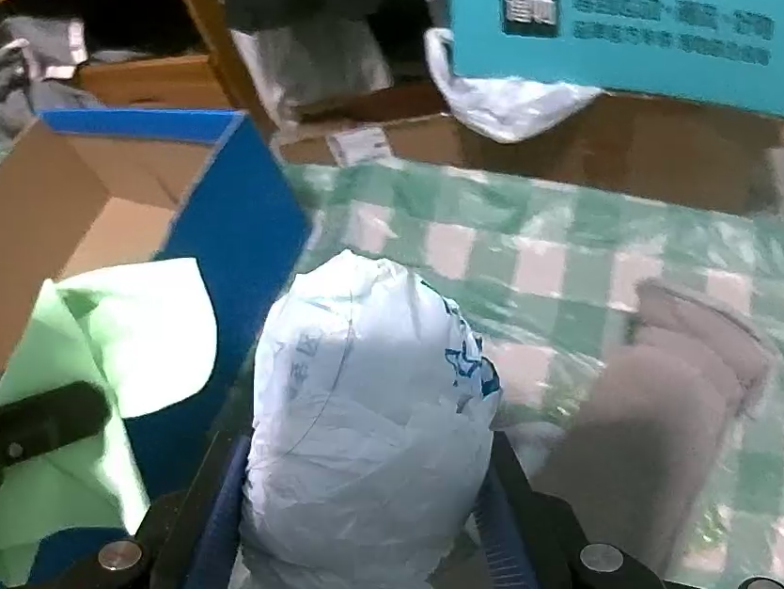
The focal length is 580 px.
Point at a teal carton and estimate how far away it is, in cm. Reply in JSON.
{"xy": [538, 9], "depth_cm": 44.7}
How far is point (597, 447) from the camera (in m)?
0.220
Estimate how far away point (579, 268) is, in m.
0.333
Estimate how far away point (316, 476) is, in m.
0.097
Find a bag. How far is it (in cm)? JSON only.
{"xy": [376, 391], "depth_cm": 10.1}
